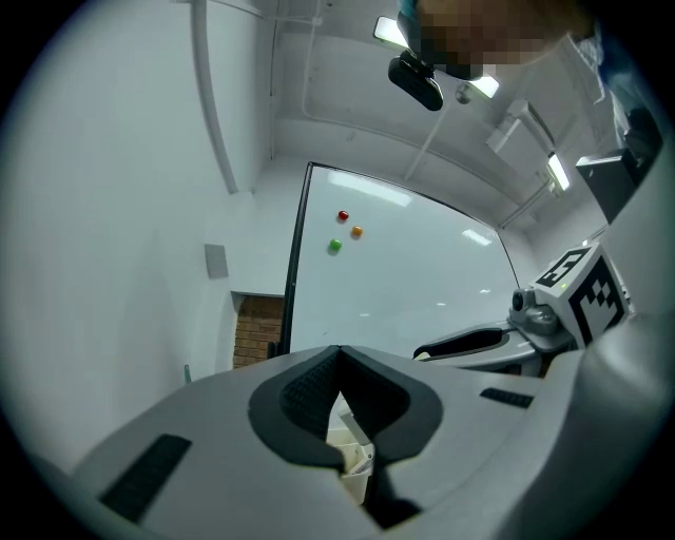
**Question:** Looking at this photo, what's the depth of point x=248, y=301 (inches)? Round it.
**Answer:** 40 in.

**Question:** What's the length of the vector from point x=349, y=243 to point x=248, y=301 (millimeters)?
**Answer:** 950 mm.

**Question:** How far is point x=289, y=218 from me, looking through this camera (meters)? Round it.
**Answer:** 1.21 m.

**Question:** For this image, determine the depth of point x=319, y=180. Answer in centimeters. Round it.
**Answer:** 46 cm.

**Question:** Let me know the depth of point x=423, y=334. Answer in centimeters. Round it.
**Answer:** 34 cm.

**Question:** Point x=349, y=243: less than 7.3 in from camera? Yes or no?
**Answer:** No.

